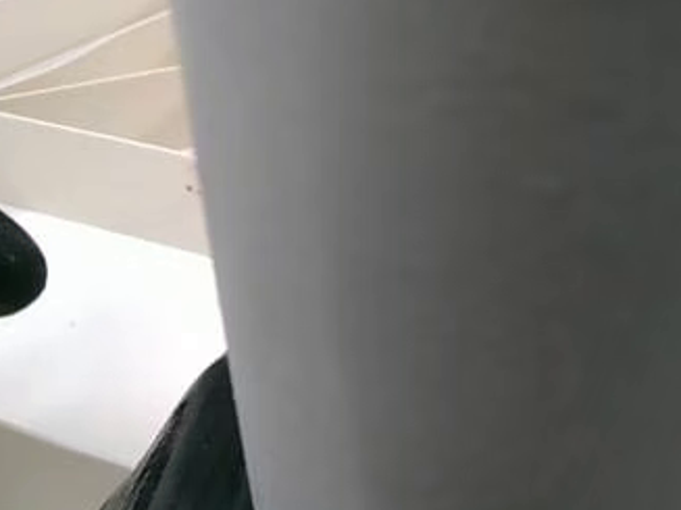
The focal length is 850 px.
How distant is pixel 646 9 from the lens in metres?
0.041

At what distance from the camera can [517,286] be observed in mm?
49

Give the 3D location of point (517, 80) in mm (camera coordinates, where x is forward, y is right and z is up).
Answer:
(45, 10, 9)

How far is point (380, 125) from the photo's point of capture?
1.91 inches

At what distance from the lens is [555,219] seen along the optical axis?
4.7 cm

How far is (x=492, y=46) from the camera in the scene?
0.044 metres

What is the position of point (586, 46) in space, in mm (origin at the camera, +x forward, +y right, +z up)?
(43, 13, 11)

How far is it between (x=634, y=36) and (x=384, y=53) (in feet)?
0.044

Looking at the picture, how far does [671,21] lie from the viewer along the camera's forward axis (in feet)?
0.136

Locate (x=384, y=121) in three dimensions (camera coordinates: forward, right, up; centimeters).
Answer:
(4.8, 0.3, 0.8)

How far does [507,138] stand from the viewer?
46mm

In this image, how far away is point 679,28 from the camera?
42mm

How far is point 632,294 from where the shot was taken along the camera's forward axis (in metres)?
0.048
